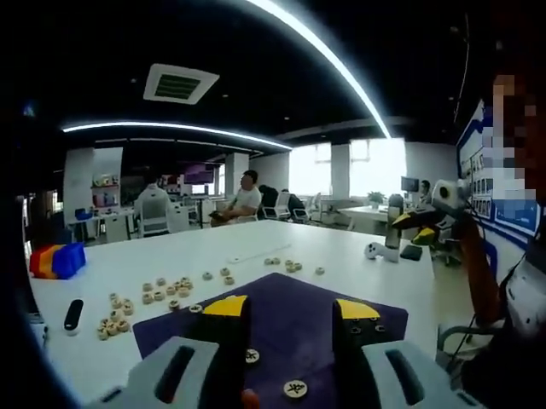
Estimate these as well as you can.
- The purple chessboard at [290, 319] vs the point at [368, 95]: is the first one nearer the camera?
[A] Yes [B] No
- A
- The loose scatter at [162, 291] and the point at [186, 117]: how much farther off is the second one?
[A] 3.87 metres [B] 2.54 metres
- B
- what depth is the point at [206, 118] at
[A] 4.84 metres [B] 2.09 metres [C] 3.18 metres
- C
